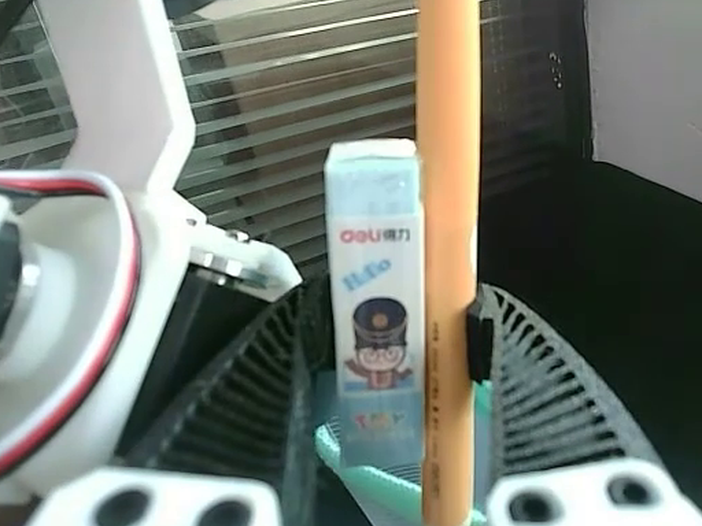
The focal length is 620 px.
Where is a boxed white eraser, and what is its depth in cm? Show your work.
Position in the image: (370, 176)
Opposite edges: (332, 304), (422, 301)
Apparent size = sqrt((422 - 332)^2 + (304 - 301)^2) = 90 px
Actual size: about 1.7 cm
Distance from the camera = focal length * actual size / apparent size = 620 * 1.7 / 90 = 11.7 cm
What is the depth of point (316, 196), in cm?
69.7
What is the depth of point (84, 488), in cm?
7.1
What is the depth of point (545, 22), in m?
0.752
